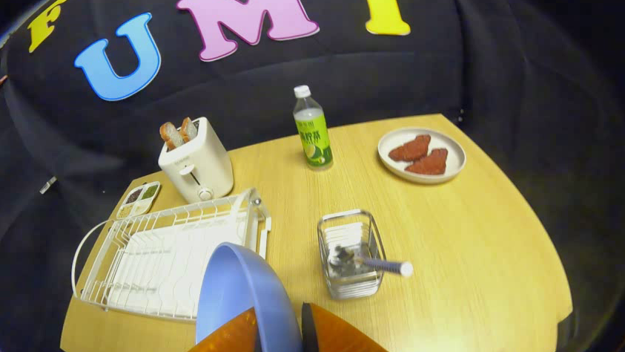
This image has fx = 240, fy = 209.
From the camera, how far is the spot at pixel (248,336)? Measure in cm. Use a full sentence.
The spot at pixel (248,336) sits 8 centimetres from the camera.
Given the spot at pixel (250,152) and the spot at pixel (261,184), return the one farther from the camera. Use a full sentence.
When the spot at pixel (250,152) and the spot at pixel (261,184) are compared by camera distance, the farther is the spot at pixel (250,152).
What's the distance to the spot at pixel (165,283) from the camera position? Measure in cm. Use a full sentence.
The z-distance from the camera to the spot at pixel (165,283) is 35 centimetres.
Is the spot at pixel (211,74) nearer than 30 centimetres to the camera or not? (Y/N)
N
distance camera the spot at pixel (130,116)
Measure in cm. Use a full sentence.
From the viewpoint of this photo, the spot at pixel (130,116) is 64 centimetres away.
